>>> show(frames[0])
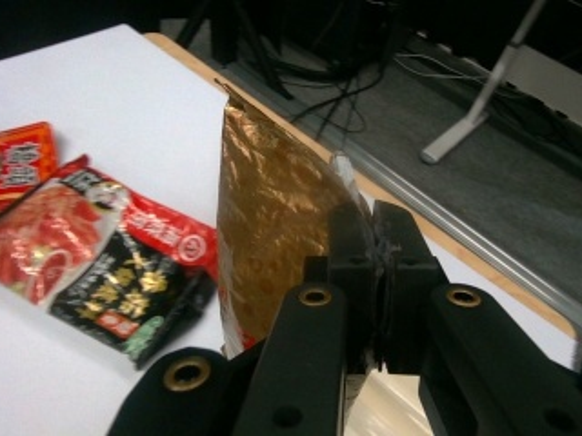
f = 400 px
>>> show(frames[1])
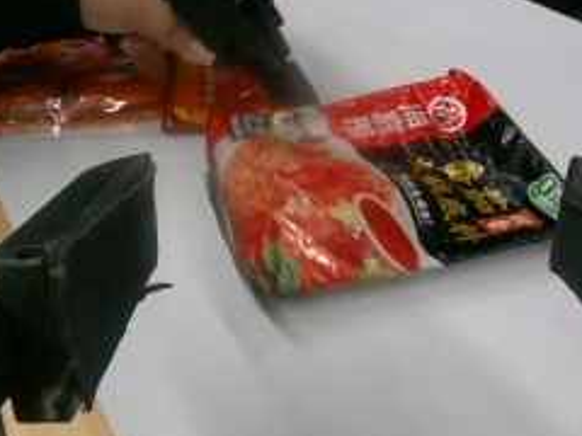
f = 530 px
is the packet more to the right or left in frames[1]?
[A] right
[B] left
[A] right
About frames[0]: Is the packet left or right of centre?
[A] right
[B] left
[B] left
